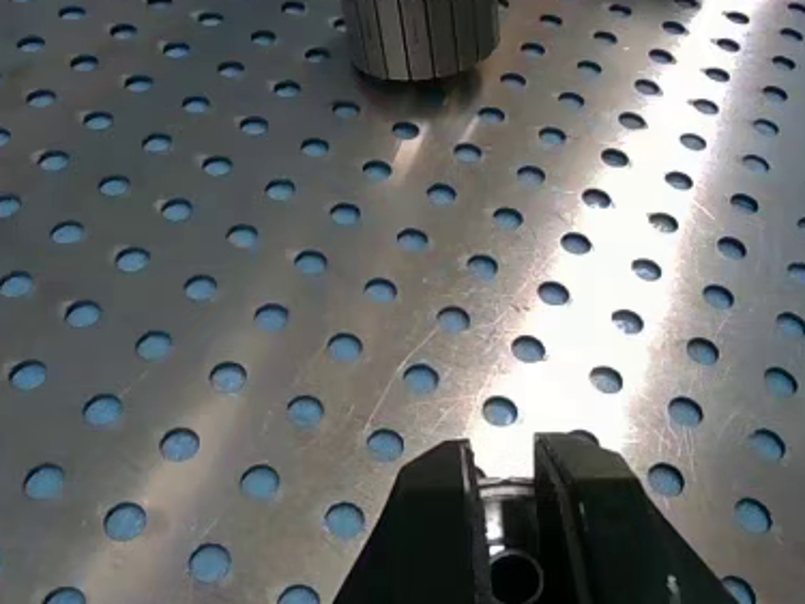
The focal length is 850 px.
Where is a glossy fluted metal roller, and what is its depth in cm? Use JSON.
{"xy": [419, 1], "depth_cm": 19.0}
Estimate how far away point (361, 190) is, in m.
0.184
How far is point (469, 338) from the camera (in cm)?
16.3
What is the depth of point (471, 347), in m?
0.162
